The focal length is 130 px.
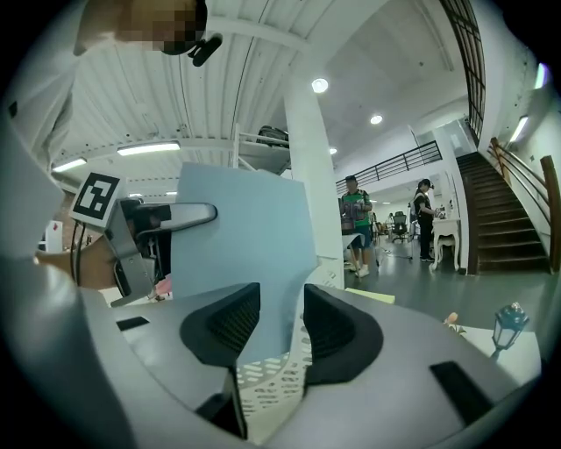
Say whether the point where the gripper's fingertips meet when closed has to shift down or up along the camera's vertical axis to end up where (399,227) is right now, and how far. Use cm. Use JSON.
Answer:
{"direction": "down", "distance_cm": 27.0}

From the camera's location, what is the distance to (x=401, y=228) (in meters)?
3.91

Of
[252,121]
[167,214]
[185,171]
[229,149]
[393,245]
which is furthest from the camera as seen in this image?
[393,245]

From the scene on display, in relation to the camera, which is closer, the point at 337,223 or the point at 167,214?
the point at 167,214

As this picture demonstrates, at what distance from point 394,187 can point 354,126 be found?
3.39 meters

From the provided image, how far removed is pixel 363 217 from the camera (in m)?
1.84

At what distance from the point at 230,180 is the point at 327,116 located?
6.52 metres

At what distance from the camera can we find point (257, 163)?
4.474ft

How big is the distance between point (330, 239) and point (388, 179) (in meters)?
6.32

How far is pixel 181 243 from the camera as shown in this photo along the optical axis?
149 millimetres

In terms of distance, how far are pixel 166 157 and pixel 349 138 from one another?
807.1 centimetres

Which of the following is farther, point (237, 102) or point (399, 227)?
point (399, 227)

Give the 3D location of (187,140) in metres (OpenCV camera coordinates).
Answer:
(-1.794, -1.468, 1.947)

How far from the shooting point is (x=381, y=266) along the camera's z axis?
2152mm

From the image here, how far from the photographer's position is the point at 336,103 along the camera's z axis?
393.9cm

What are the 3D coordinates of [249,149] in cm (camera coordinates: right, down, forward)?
(-29.7, -61.8, 108.0)

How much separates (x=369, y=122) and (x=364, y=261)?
648.0 centimetres

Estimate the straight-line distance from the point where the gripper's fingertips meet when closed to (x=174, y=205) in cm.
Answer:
14.5

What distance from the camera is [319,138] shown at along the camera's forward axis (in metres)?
0.94

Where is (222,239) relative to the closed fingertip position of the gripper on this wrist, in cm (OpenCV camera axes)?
(-8.0, -2.3, 7.1)

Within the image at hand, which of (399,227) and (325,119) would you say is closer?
(399,227)

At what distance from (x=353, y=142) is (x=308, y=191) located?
764.7cm

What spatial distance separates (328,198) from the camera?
89.6 cm

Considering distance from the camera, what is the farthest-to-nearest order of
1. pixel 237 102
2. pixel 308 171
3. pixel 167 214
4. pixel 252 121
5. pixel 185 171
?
pixel 252 121
pixel 237 102
pixel 308 171
pixel 185 171
pixel 167 214

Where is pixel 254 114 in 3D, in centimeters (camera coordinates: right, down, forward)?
(-43.2, -160.6, 170.0)

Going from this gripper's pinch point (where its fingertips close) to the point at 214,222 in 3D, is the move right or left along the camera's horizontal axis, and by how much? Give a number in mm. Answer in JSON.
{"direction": "left", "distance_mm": 92}

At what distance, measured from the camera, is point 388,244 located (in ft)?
12.49
